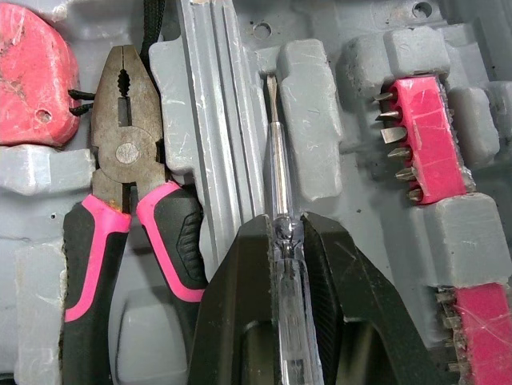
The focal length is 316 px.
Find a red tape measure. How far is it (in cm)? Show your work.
Position in the image: (32, 72)
Edges: (40, 18), (40, 144)
Size in the image = 144 - 18 = 126 px
Real size ≈ 5.0 cm
Depth = focal length * real size / size in the image = 316 * 5.0 / 126 = 12.5 cm
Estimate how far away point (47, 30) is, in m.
0.121
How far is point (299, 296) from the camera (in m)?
0.097
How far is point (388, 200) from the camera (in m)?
0.119
